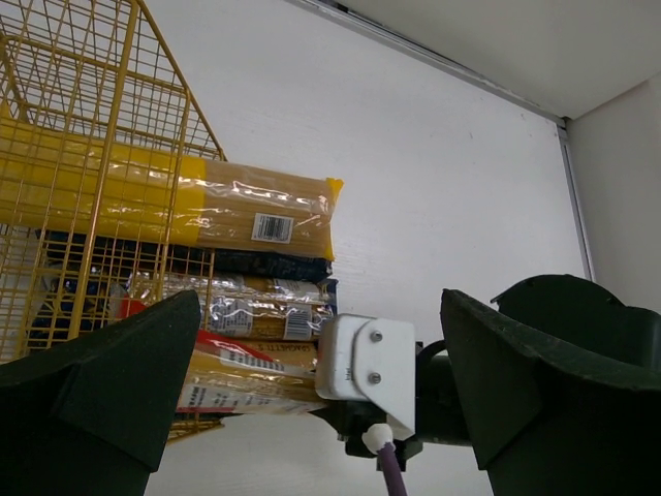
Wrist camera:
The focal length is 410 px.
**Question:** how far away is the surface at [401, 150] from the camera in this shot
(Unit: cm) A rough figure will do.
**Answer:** ~61 cm

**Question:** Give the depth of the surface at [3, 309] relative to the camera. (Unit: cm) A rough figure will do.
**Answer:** ~33 cm

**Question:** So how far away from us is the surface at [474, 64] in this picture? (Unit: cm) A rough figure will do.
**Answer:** ~75 cm

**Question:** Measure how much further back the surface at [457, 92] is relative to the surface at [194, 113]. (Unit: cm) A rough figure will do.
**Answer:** ~25 cm

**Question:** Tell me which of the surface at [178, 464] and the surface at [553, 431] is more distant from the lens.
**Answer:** The surface at [178, 464]

